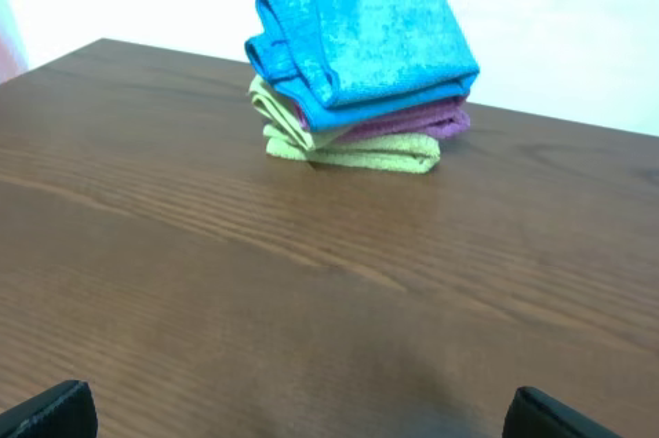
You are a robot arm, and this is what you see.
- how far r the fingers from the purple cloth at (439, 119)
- 369 millimetres
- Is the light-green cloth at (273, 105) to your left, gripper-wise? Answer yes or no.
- Yes
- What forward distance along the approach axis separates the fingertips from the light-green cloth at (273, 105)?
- 347 millimetres
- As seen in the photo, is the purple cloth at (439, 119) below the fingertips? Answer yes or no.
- No
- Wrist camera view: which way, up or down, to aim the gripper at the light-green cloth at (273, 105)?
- Up
